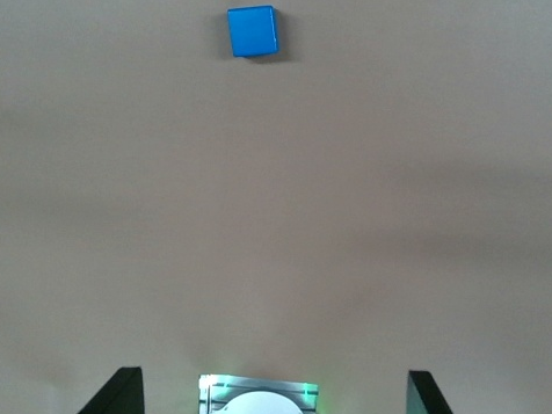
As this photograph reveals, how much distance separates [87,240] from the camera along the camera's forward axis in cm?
65.4

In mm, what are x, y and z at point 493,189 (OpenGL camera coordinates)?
(296, 24, -588)

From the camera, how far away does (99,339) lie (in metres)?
0.714

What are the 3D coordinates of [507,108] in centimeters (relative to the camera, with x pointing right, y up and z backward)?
(29.4, 12.6, -55.0)

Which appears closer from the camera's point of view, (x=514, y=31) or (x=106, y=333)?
(x=514, y=31)

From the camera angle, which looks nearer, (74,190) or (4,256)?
(74,190)

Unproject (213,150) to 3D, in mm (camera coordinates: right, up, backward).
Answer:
(-80, 74, -596)

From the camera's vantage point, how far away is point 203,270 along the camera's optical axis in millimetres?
660

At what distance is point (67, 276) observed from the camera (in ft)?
2.223

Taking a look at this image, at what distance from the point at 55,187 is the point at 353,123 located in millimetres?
409

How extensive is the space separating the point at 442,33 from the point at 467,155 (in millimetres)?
159

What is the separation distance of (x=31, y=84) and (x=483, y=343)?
73.4 centimetres

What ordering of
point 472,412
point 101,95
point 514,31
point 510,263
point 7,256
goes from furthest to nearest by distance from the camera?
1. point 472,412
2. point 7,256
3. point 510,263
4. point 101,95
5. point 514,31

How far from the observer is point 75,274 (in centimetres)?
67.5

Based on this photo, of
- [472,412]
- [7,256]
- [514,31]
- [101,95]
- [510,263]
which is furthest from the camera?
[472,412]

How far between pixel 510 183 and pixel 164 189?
469 mm

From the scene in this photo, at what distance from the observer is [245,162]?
59.9 cm

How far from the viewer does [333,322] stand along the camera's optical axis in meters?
0.678

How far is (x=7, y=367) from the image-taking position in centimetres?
74.4

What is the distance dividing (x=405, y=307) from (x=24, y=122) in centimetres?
58.1

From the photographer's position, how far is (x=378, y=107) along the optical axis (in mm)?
562

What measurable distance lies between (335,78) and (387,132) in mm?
96
